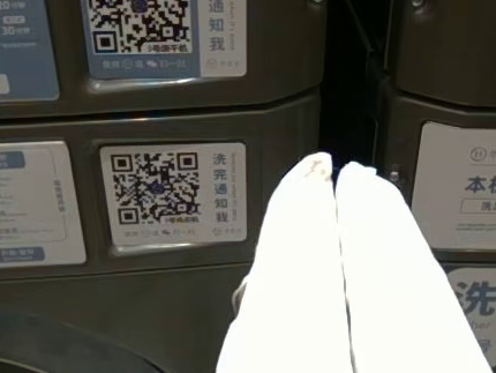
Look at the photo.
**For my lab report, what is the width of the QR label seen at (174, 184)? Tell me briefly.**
I'd estimate 3.9 inches.

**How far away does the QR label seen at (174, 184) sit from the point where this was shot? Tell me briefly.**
Depth: 21.5 inches.

